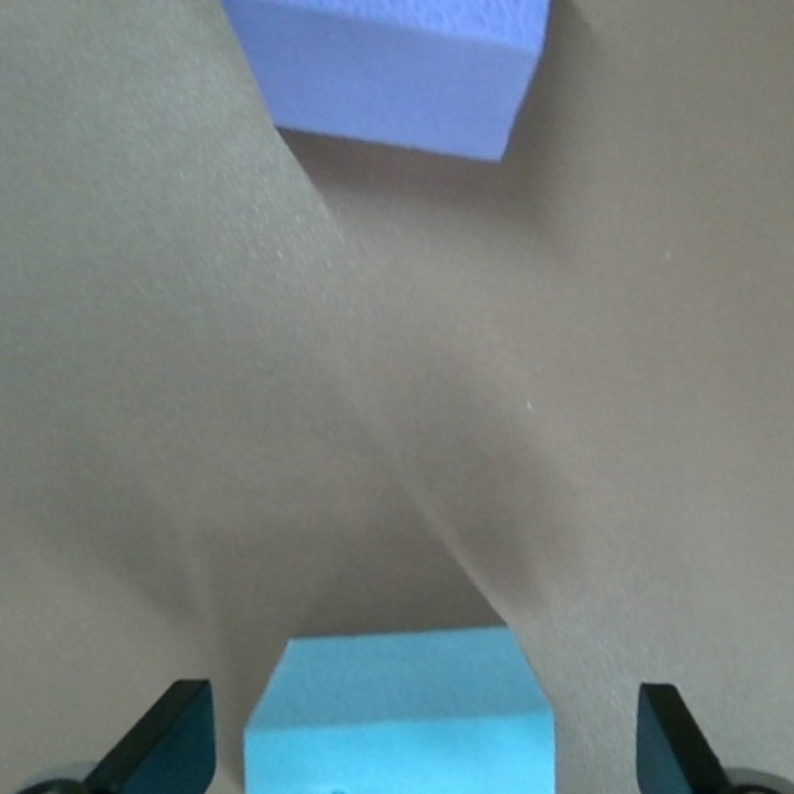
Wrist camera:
Relative to the jaws, the side-to-side position of the light blue block at <400, 759> is 0.3 cm left.
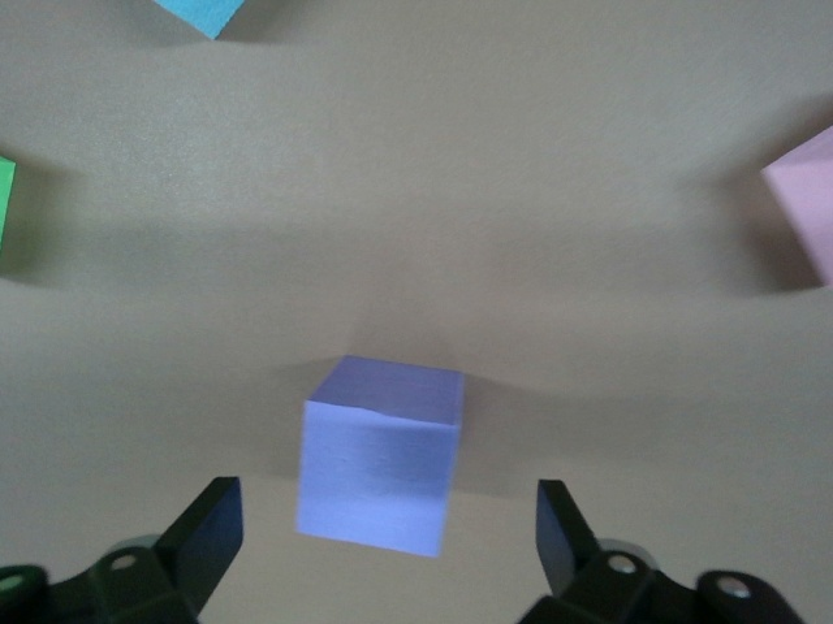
Relative to the jaws, the side-to-side position of the purple block is 0.4 cm left.
